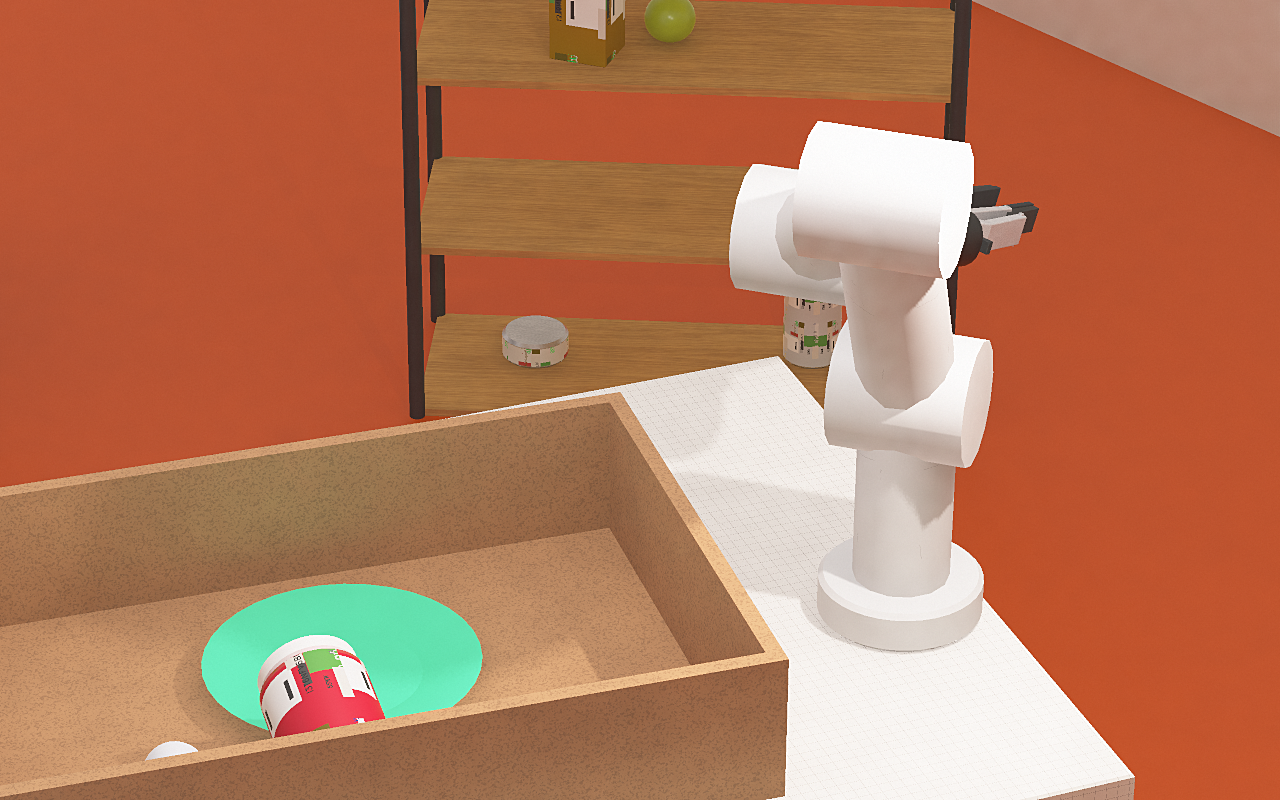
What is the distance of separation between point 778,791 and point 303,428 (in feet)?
7.18

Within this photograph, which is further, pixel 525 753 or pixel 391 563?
pixel 391 563

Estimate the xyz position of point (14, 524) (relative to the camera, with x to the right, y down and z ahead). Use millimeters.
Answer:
(-478, 95, 3102)

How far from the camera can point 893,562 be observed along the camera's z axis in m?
3.11

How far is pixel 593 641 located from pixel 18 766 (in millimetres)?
454

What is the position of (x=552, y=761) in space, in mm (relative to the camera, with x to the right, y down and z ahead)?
(-62, 256, 2880)

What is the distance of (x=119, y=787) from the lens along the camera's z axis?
277.6 cm

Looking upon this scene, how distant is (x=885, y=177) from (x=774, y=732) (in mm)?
412

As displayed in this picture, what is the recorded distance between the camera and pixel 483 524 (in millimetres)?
3235

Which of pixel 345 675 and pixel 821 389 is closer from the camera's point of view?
pixel 345 675

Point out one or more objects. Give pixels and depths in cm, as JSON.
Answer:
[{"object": "plate", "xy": [380, 631], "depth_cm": 313.2}]

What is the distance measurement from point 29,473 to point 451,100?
1152 mm

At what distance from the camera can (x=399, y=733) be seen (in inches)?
111.28

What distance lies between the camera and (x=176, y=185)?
564.1 cm

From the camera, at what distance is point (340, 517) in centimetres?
319.0

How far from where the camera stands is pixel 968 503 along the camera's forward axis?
4923 mm

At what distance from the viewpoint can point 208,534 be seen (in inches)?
124.41

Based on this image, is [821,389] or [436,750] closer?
[436,750]
